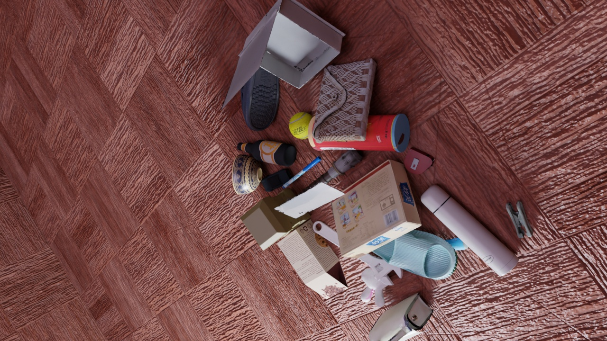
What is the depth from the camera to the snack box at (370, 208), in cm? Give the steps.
Opposite edges: (336, 229), (411, 190)
Actual size across the view ≈ 19.3 cm
Size in the image = √((411 − 336)² + (229 − 190)²) = 85 px
Focal length ≈ 440 px
Depth = focal length × actual size ÷ size in the image = 440 × 19.3 ÷ 85 = 99.9 cm
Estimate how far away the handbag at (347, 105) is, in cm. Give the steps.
Opposite edges: (349, 62), (337, 141)
Actual size across the view ≈ 17.1 cm
Size in the image = √((349 − 337)² + (141 − 62)²) = 80 px
Depth = focal length × actual size ÷ size in the image = 440 × 17.1 ÷ 80 = 94.1 cm
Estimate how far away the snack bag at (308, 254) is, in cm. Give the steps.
Opposite edges: (293, 230), (337, 294)
Actual size across the view ≈ 21.2 cm
Size in the image = √((337 − 293)² + (294 − 230)²) = 78 px
Depth = focal length × actual size ÷ size in the image = 440 × 21.2 ÷ 78 = 119.6 cm
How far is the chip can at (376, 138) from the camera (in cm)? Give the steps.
Opposite edges: (308, 132), (410, 132)
Actual size across the view ≈ 22.7 cm
Size in the image = 410 − 308 = 102 px
Depth = focal length × actual size ÷ size in the image = 440 × 22.7 ÷ 102 = 97.9 cm
